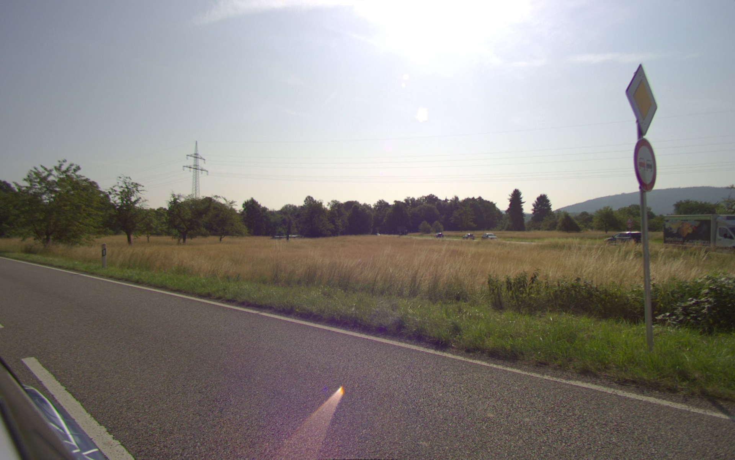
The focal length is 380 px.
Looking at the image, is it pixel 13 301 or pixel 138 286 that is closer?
pixel 13 301

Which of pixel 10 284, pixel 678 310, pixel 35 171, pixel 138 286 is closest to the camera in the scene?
pixel 678 310

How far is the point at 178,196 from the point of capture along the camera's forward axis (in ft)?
164

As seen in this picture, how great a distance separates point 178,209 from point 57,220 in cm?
2474

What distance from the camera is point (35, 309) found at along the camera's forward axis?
7318mm

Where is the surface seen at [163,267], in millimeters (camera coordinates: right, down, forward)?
(-7221, 1369, 13896)

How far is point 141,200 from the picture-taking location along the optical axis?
4431cm

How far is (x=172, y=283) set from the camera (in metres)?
9.80

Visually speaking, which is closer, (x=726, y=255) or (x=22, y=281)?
(x=22, y=281)

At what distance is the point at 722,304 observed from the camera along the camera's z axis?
17.6ft

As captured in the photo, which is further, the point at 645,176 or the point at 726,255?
the point at 726,255

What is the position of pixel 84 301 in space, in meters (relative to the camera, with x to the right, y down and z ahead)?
(-5.82, 1.48, 8.01)

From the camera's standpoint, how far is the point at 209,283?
30.8ft

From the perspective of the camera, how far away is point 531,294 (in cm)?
689

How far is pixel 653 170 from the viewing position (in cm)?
420

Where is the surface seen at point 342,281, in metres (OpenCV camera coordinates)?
(-0.46, 1.23, 9.24)

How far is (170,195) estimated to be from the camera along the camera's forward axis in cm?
4951

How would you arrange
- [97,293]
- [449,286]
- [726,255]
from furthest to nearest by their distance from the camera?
[726,255]
[97,293]
[449,286]

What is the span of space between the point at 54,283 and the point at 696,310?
1470 centimetres

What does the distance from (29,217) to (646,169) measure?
116ft

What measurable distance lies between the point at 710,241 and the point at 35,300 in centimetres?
3838

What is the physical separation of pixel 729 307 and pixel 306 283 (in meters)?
7.61

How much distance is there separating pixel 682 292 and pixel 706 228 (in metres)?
30.6
